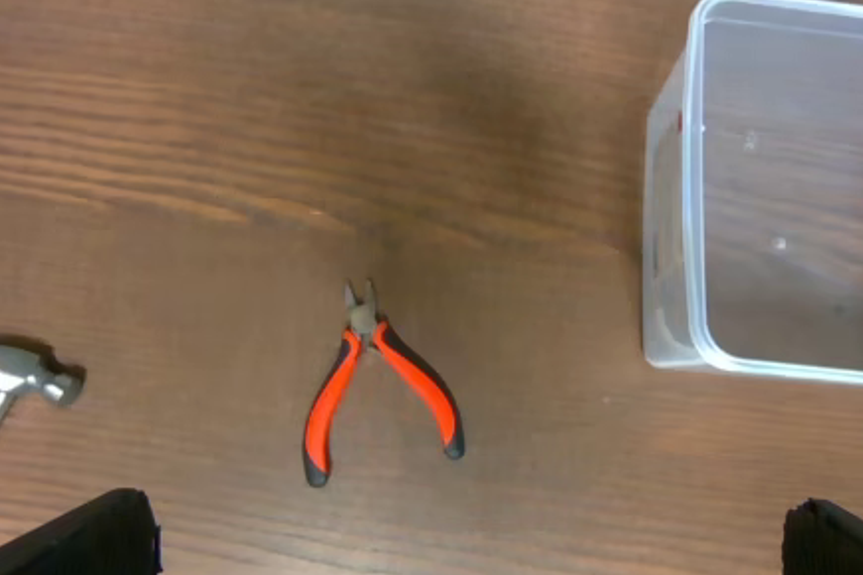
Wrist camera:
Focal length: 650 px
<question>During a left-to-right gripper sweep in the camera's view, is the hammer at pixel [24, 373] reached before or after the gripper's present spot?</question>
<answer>Before</answer>
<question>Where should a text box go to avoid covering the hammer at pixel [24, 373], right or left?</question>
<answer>Right</answer>
